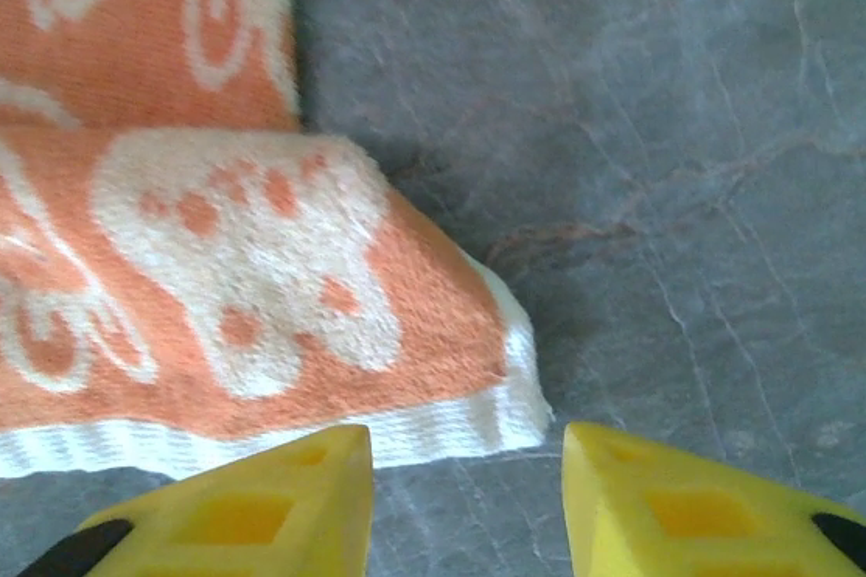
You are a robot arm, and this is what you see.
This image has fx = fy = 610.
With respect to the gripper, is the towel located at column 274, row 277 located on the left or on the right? left
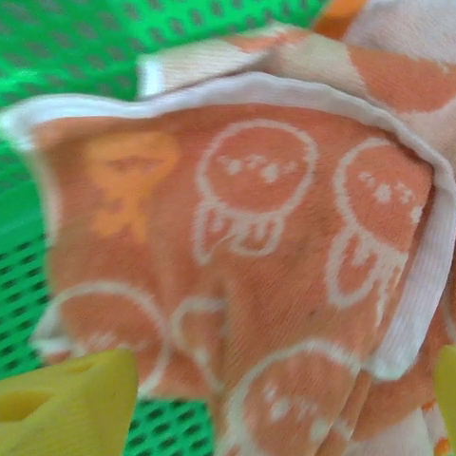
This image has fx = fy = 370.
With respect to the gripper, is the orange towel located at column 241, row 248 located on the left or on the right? left
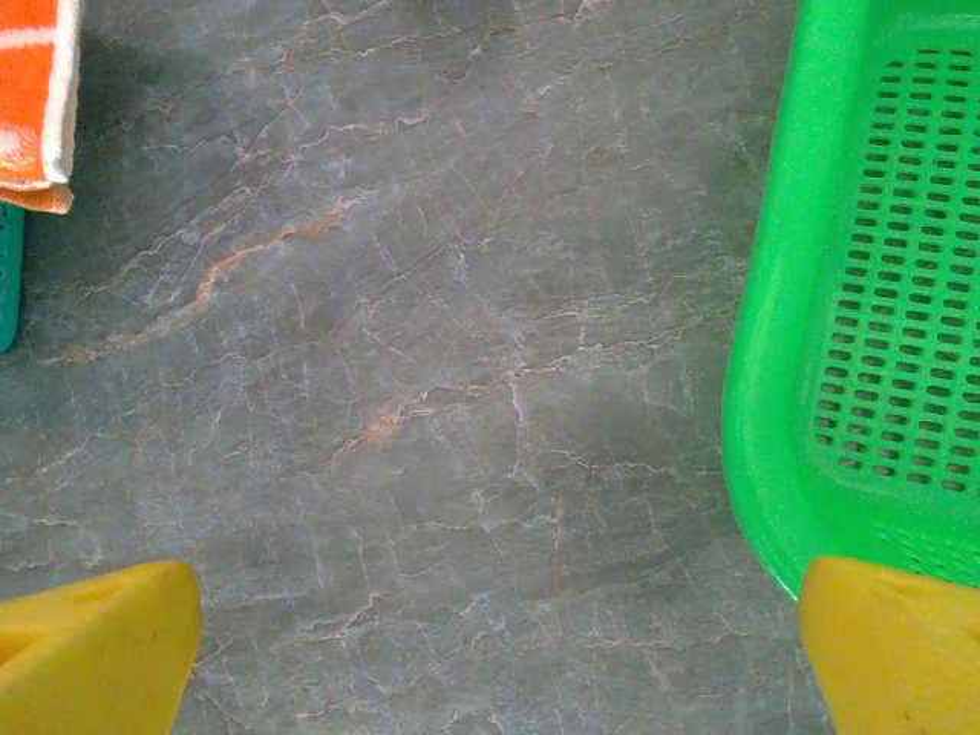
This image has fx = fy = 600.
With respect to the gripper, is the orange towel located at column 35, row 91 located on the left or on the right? left
